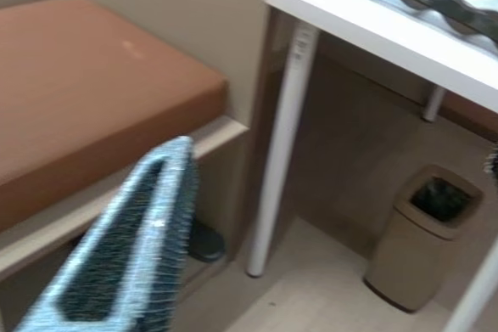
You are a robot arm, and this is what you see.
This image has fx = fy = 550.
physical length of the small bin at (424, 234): 35 cm
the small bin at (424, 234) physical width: 16 cm
